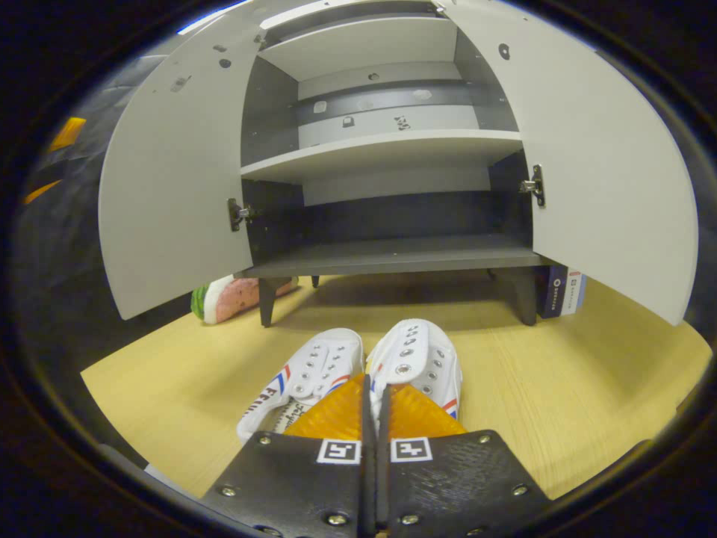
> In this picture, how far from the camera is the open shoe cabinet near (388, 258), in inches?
14.2 in
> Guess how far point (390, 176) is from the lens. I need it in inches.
20.8 in
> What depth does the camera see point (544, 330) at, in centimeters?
28.9 cm
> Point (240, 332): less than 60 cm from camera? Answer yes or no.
Yes
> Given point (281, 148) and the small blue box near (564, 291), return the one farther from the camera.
Point (281, 148)
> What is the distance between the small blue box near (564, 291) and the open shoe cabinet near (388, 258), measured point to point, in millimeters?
326 mm
